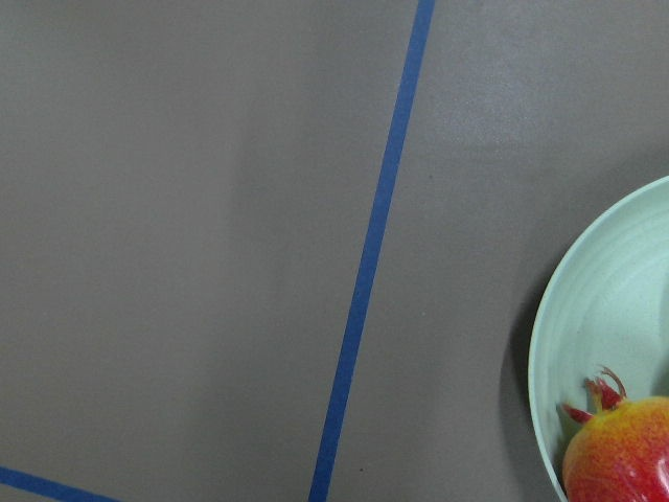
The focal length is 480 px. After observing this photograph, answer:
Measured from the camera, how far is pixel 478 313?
0.921ft

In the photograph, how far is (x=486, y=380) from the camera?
276 millimetres

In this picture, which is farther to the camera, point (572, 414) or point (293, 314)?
point (293, 314)

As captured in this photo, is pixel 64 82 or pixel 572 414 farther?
pixel 64 82

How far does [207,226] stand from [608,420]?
241 millimetres

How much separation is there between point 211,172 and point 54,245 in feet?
0.372

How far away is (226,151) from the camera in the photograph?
0.307m

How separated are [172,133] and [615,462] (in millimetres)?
300

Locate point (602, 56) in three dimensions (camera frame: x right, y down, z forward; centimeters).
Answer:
(16.2, -11.6, 29.0)

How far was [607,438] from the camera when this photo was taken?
21.6 centimetres

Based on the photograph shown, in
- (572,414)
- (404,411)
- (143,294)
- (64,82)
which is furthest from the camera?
(64,82)

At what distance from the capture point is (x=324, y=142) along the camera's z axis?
30.1cm

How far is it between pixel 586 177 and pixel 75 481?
35.8cm

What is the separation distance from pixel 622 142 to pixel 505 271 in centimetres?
10.3

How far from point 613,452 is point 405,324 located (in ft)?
0.387

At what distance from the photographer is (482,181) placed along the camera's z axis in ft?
0.948

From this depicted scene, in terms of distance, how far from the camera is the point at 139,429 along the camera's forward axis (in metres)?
0.293

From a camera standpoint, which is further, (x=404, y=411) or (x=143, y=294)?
(x=143, y=294)

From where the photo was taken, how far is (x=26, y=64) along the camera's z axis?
0.329 metres

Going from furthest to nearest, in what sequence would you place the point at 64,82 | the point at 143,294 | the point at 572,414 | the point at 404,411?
1. the point at 64,82
2. the point at 143,294
3. the point at 404,411
4. the point at 572,414

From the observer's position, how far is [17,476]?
298 mm

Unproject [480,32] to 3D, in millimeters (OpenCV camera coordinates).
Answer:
(91, -135, 300)

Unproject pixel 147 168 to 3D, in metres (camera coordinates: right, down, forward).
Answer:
(-0.121, -0.052, 0.311)
